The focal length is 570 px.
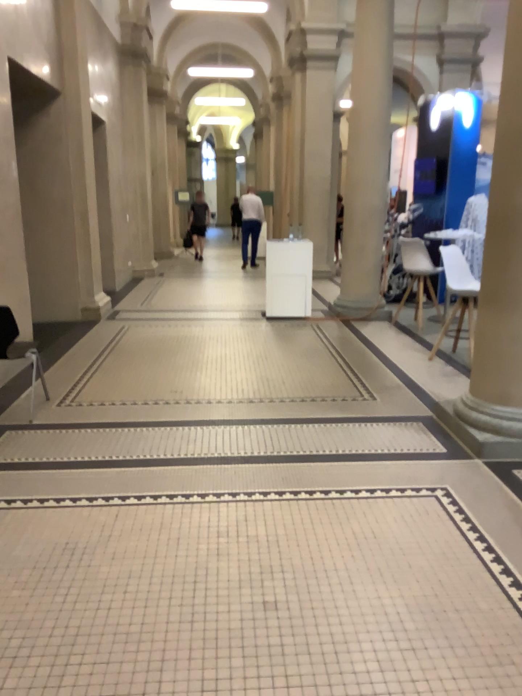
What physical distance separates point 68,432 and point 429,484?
2204 mm

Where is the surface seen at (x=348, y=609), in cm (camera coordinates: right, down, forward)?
(32, 98, 210)

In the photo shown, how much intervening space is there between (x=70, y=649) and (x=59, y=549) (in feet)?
1.94

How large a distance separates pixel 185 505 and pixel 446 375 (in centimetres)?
274

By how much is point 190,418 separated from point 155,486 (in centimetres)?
92

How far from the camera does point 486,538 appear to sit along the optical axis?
8.23 ft

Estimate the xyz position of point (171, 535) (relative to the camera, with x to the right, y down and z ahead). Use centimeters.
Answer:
(-39, 86, 254)

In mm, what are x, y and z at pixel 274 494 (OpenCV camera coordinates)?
(75, 784, 2914)

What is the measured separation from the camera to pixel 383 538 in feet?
8.30

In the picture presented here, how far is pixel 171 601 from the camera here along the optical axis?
6.97 feet

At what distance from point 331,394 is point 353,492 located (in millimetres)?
1457

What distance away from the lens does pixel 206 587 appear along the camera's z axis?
2201 mm

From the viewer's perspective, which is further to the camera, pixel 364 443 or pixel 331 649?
pixel 364 443

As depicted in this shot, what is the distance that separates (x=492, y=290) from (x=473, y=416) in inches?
30.1

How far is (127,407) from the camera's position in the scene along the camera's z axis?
4.04 metres

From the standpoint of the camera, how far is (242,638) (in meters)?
1.95

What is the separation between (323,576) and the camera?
2.27 metres

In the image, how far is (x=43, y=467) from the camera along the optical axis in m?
3.17

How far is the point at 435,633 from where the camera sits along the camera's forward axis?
198 centimetres
